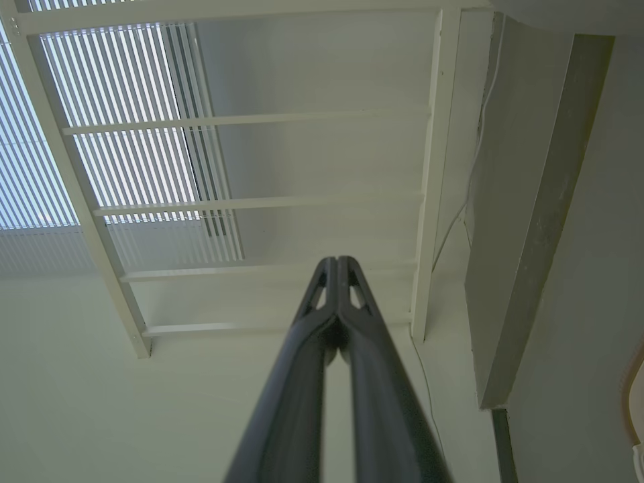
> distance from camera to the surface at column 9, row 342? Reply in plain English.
The distance between the lens and the surface at column 9, row 342 is 40.9 inches.
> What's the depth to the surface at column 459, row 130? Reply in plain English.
Seen from the camera, the surface at column 459, row 130 lies at a depth of 34.3 inches.
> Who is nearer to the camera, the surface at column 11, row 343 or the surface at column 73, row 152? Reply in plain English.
Of the surface at column 11, row 343 and the surface at column 73, row 152, the camera is closer to the surface at column 73, row 152.
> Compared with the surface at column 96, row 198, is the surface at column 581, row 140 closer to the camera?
yes
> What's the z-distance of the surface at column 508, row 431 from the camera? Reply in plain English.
As far as I can tell, the surface at column 508, row 431 is 35.0 inches from the camera.
